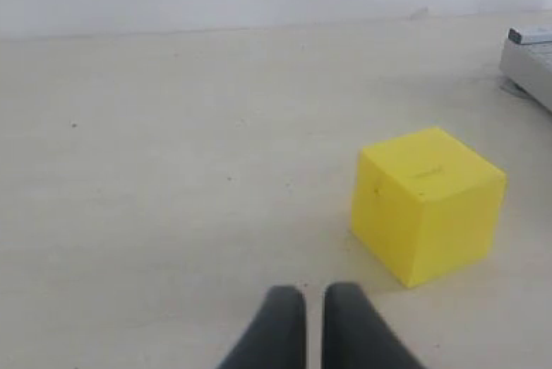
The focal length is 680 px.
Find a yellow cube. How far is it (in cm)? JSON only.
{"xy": [428, 197], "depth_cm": 35.7}
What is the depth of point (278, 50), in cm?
63.7
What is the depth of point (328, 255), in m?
0.40
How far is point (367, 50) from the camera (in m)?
0.65
